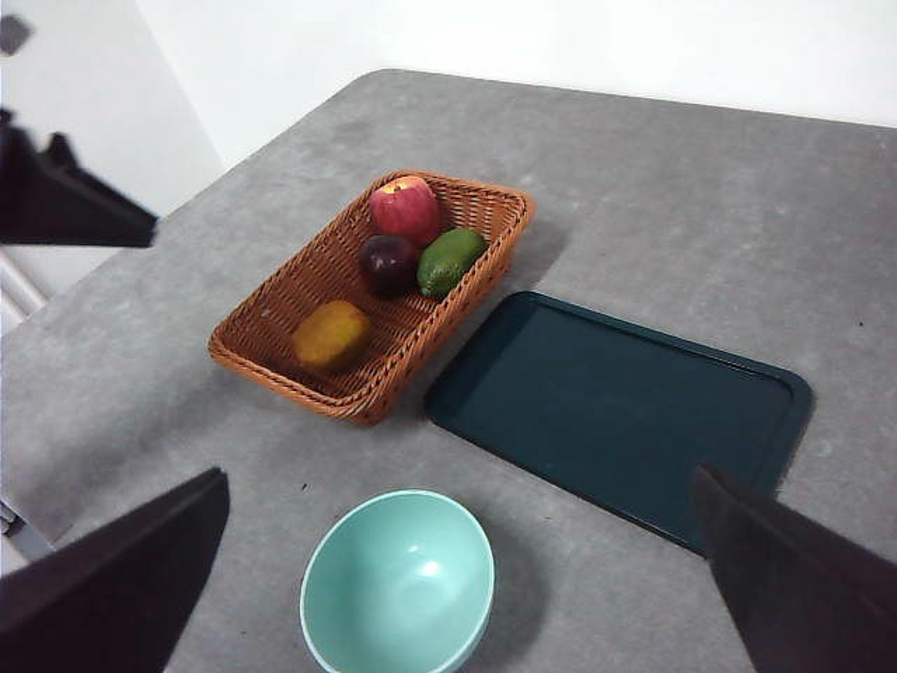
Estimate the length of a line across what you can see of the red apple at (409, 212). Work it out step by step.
Physical size ≈ 6.4 cm
Edge pixels: (377, 229), (434, 200)
Size in pixels = √((434 - 377)² + (229 - 200)²) = 64 px
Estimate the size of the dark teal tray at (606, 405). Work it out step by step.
Physical size ≈ 26.6 cm
Edge pixels: (476, 334), (778, 478)
Size in pixels = √((778 - 476)² + (478 - 334)²) = 335 px
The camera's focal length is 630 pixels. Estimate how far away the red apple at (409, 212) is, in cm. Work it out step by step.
Distance from the camera = focal length · physical size / size in pixels = 630 · 6.4 / 64 = 63.0 cm
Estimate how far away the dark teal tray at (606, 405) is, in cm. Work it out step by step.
Distance from the camera = focal length · physical size / size in pixels = 630 · 26.6 / 335 = 50.0 cm
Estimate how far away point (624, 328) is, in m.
0.542
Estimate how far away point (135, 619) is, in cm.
9.4
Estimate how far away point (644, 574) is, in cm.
40.7
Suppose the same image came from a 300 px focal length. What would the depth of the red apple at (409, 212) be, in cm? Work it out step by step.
Distance from the camera = focal length · physical size / size in pixels = 300 · 6.4 / 64 = 30.0 cm
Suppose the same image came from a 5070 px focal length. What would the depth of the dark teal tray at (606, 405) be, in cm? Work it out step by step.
Distance from the camera = focal length · physical size / size in pixels = 5070 · 26.6 / 335 = 402.6 cm
